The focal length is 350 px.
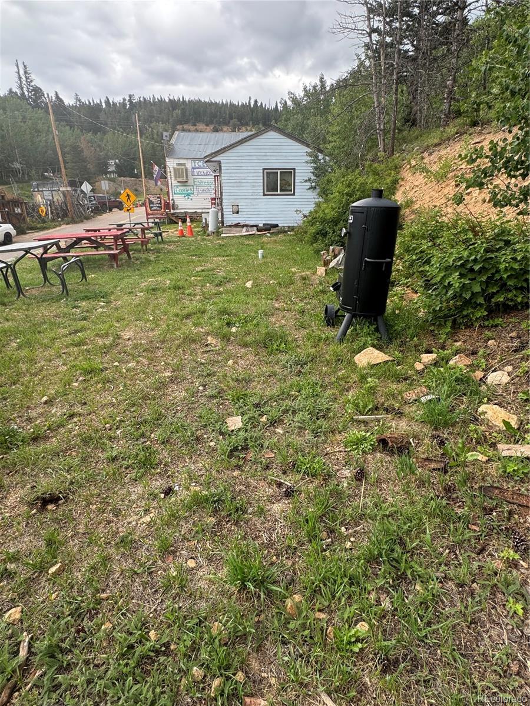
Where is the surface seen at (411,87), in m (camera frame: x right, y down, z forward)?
(4.59, -8.32, 11.03)

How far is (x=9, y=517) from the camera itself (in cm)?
203

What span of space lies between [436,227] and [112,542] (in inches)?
187

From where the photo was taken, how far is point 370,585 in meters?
1.54

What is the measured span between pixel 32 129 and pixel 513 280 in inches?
3141

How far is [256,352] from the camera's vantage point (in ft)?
13.0

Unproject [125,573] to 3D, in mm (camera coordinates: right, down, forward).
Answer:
(-671, 1059, 1689)

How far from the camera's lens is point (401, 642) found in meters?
1.35

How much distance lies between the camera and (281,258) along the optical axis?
9125 millimetres

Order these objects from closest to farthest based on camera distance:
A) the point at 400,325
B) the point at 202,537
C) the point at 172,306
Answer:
the point at 202,537
the point at 400,325
the point at 172,306

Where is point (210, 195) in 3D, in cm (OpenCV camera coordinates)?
(-442, -1277, 2853)

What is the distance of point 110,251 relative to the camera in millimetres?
9188

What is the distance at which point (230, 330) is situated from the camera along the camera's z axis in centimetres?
457

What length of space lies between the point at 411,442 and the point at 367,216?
84.2 inches

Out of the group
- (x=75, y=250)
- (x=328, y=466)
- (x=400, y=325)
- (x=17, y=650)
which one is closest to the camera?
(x=17, y=650)

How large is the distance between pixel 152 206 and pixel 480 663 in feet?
116

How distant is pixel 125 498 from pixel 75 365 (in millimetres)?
2166

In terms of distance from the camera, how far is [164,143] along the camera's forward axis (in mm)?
31000

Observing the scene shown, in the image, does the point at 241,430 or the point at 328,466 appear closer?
the point at 328,466

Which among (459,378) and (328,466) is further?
(459,378)

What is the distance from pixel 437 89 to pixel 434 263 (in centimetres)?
1180

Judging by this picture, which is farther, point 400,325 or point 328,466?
point 400,325

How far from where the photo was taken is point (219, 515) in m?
1.98
